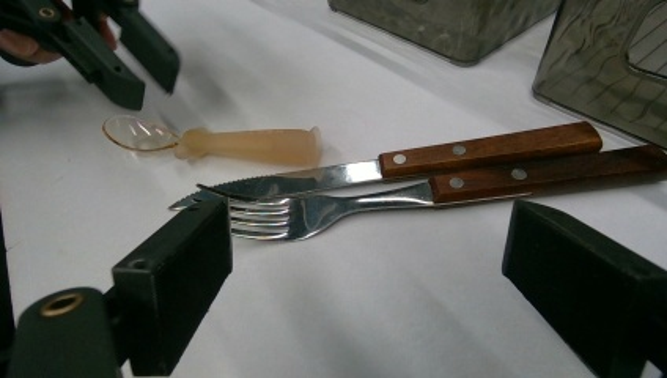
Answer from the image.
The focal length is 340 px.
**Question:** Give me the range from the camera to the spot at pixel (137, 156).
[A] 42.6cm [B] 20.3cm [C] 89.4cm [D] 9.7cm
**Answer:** [B]

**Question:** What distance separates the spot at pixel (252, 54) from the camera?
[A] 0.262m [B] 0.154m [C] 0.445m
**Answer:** [A]

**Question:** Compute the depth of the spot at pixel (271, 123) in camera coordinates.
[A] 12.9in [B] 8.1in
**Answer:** [B]

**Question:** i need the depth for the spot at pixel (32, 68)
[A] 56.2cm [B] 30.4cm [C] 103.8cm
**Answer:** [B]

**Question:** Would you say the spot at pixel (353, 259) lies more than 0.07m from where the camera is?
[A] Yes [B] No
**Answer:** [A]

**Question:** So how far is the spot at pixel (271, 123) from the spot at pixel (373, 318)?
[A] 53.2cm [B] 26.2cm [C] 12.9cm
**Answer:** [C]

